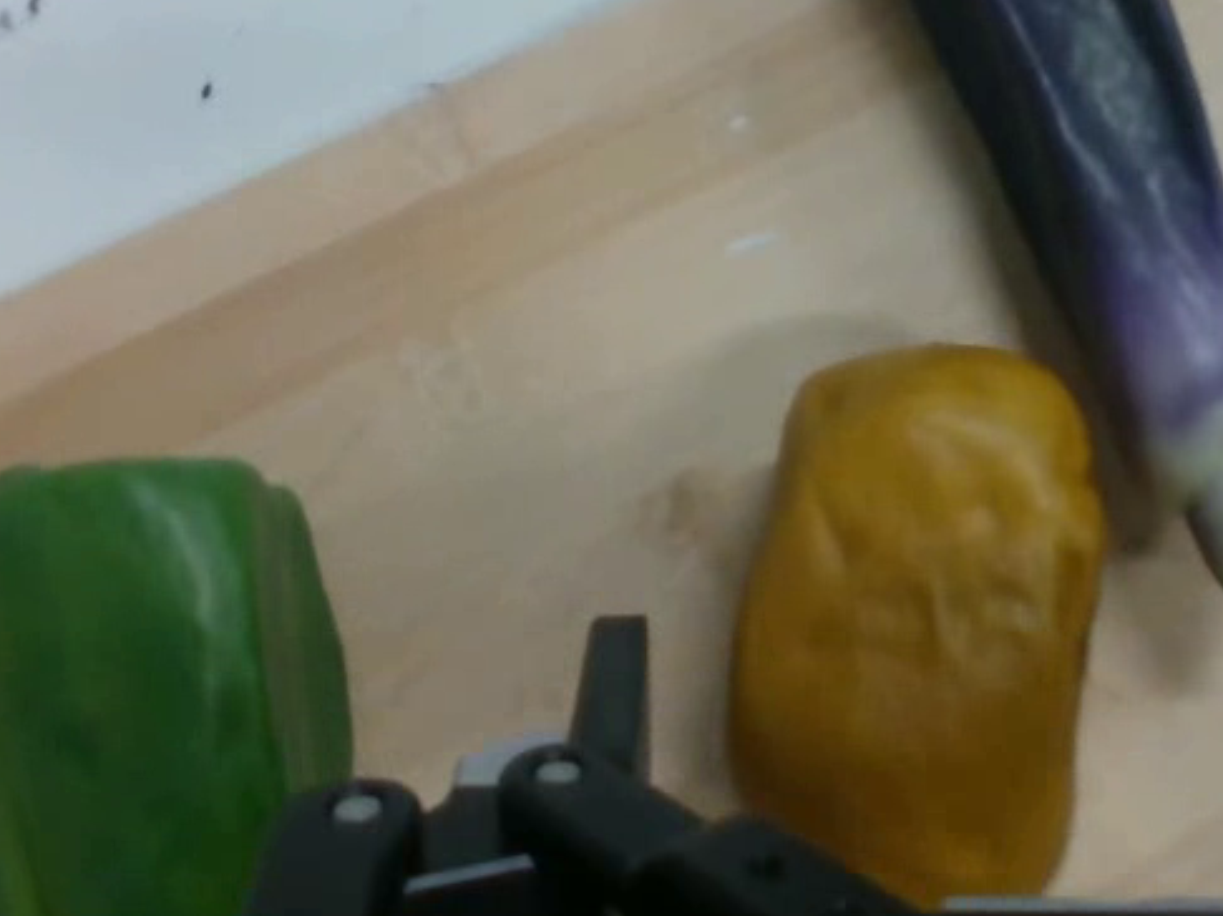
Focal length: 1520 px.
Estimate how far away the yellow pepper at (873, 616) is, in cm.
22.7
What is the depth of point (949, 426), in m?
0.238
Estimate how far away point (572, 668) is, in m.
0.272
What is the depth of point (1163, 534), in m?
0.276
